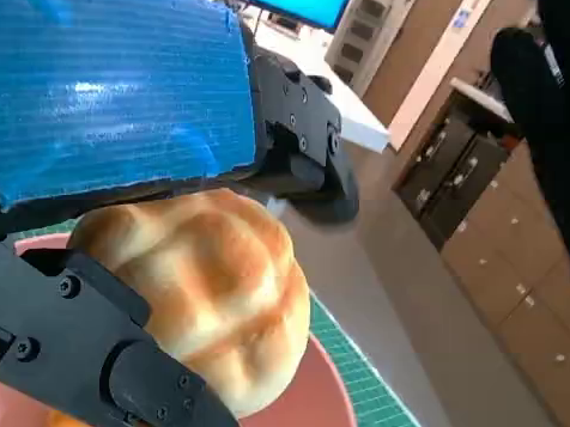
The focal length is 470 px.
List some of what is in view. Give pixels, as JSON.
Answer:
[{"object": "bun", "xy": [210, 292]}]

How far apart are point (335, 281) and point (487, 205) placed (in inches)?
40.29

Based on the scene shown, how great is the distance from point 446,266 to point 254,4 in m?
2.082

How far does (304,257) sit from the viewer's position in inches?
87.47

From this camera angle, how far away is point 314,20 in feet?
4.346

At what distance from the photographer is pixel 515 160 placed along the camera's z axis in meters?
2.496

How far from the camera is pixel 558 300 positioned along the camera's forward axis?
2.072 meters

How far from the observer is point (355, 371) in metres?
0.397

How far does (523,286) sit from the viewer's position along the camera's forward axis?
88.52 inches

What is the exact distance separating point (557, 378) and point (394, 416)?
199.3cm

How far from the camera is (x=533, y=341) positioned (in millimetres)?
2125

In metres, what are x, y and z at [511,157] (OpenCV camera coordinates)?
(1.173, -0.288, 2.520)

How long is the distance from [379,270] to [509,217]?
706 mm

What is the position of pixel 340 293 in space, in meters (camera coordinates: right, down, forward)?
(0.244, 0.356, 2.078)

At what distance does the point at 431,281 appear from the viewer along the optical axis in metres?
2.582
